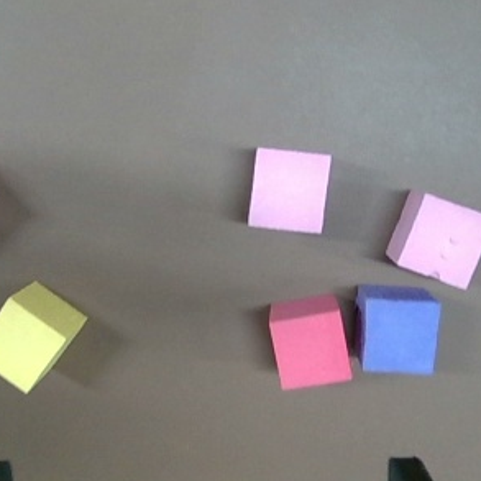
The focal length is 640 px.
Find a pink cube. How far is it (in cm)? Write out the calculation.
Position in the image: (309, 338)
Opposite edges: (302, 298), (316, 384)
Size in the image = sqrt((316 - 302)^2 + (384 - 298)^2) = 87 px
Actual size: about 7.4 cm
Depth = focal length * actual size / size in the image = 640 * 7.4 / 87 = 54.4 cm
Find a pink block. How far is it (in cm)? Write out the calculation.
Position in the image: (440, 237)
Opposite edges: (398, 223), (480, 254)
Size in the image = sqrt((480 - 398)^2 + (254 - 223)^2) = 88 px
Actual size: about 6.9 cm
Depth = focal length * actual size / size in the image = 640 * 6.9 / 88 = 50.2 cm
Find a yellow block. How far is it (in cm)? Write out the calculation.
Position in the image: (35, 324)
Opposite edges: (0, 375), (56, 297)
Size in the image = sqrt((56 - 0)^2 + (375 - 297)^2) = 96 px
Actual size: about 8.2 cm
Depth = focal length * actual size / size in the image = 640 * 8.2 / 96 = 54.7 cm
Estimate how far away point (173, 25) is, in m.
0.55
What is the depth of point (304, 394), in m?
0.59
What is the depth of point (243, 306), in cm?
58.1
